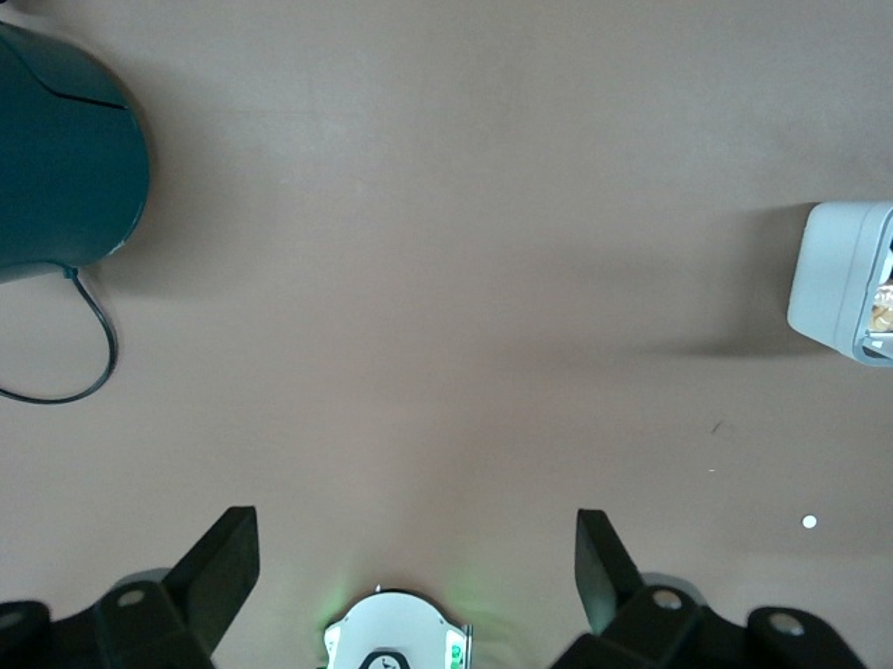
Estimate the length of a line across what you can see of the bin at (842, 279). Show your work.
Real size ≈ 14.9 cm
Opposite edges: (839, 202), (839, 353)
Size in pixels = 353 − 202 = 151 px
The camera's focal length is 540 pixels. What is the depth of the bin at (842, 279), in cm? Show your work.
Distance = focal length × real size ÷ size in pixels = 540 × 14.9 ÷ 151 = 53.3 cm
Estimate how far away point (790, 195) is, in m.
0.567
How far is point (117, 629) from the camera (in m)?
0.096
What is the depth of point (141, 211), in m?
0.560
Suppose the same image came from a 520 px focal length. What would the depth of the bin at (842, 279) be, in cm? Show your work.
Distance = focal length × real size ÷ size in pixels = 520 × 14.9 ÷ 151 = 51.3 cm
